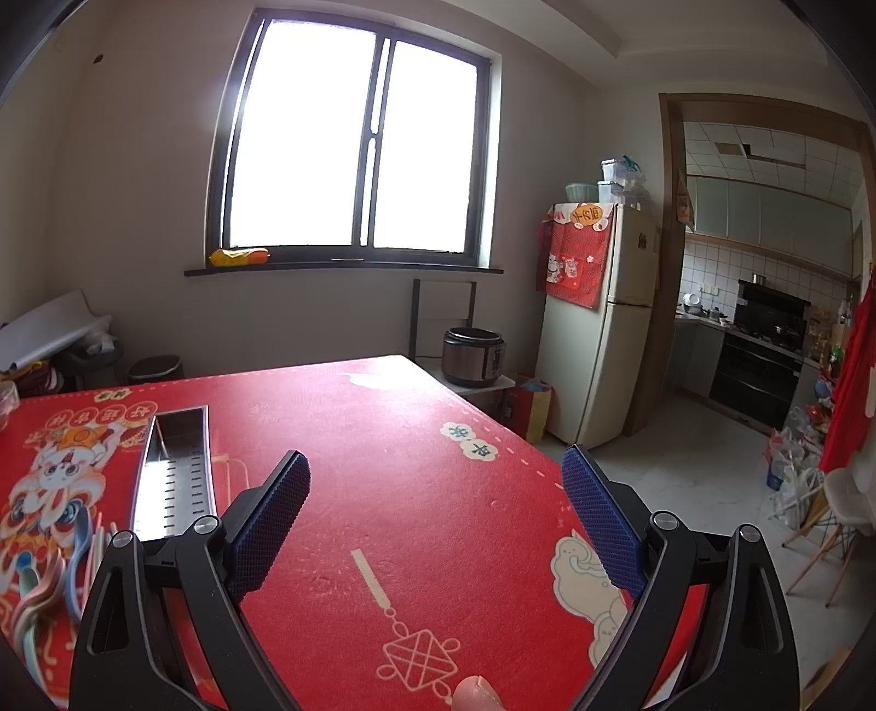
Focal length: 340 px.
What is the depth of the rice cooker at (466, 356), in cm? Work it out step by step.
Real size ≈ 26.3 cm
Endpoints: (442, 353), (502, 362)
Size in pixels = √((502 − 442)² + (362 − 353)²) = 61 px
Depth = focal length × real size ÷ size in pixels = 340 × 26.3 ÷ 61 = 146.6 cm
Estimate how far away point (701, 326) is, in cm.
247.5
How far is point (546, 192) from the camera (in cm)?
177.7
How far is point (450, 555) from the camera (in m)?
0.282
